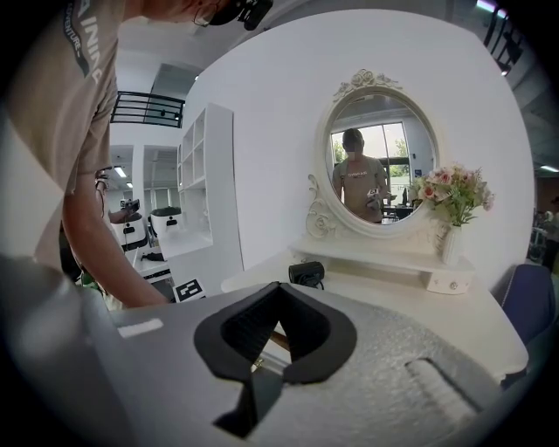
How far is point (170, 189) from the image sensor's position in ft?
11.646

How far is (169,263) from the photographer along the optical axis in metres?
0.673

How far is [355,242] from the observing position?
497 millimetres

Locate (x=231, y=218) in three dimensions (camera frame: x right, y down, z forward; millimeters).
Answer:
(-396, -11, 1038)

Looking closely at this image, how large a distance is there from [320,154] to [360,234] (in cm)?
37.8

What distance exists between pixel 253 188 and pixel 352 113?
71.5 centimetres

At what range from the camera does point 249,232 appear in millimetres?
1004

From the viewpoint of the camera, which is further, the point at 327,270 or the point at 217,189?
the point at 217,189

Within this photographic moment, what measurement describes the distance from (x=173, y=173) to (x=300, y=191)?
485.0 centimetres

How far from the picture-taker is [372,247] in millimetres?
454

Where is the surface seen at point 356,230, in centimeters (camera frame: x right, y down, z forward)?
(31.2, 4.4, 49.0)

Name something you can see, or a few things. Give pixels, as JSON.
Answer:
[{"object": "tabletop", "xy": [437, 314]}, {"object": "oval mirror", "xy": [380, 157]}]

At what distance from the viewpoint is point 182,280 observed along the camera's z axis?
29.27 inches

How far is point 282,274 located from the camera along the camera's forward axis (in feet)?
1.689

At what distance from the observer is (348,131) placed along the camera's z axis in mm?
464

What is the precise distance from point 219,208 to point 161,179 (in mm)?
4276

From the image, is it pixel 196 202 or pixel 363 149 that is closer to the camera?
pixel 363 149

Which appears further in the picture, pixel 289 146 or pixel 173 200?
pixel 173 200
